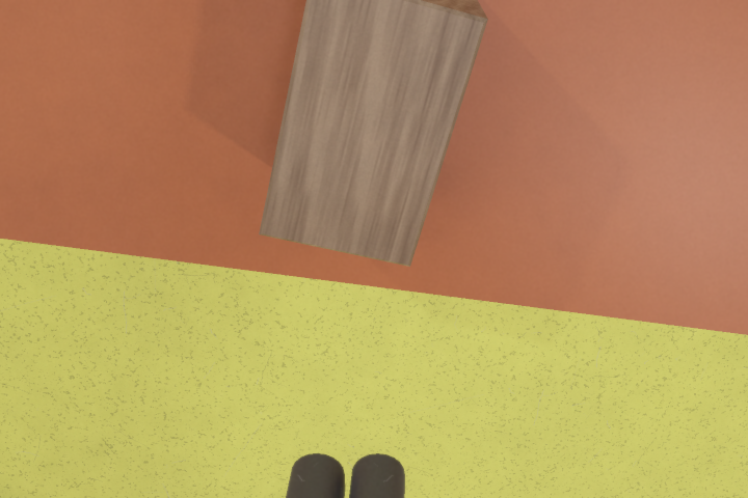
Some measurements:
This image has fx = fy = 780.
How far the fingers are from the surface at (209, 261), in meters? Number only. 0.226
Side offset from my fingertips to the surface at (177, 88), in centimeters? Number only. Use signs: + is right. -8.0
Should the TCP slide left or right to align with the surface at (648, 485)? right
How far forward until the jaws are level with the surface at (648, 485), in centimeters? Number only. 22.2
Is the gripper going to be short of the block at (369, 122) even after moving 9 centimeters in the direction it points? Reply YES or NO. YES
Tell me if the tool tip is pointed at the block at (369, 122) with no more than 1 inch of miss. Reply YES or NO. YES
